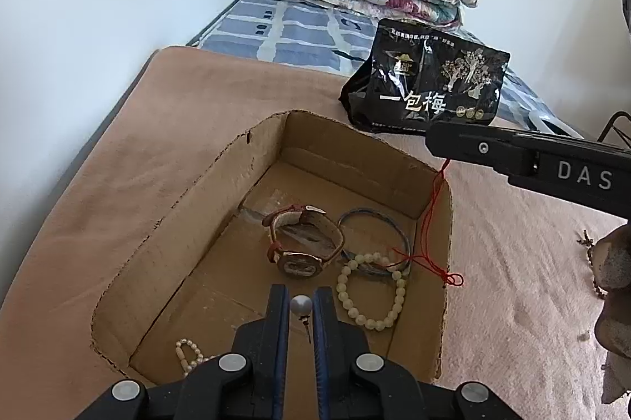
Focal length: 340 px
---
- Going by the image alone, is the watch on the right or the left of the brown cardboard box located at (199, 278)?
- right
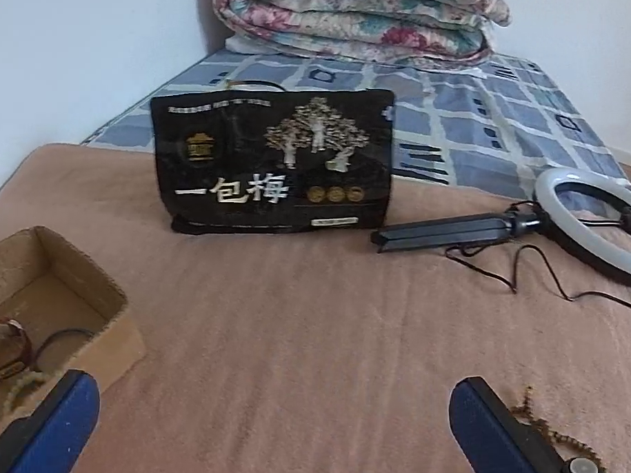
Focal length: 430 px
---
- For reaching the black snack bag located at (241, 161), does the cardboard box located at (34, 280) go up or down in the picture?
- up
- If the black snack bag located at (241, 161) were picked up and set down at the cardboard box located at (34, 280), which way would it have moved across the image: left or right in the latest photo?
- left
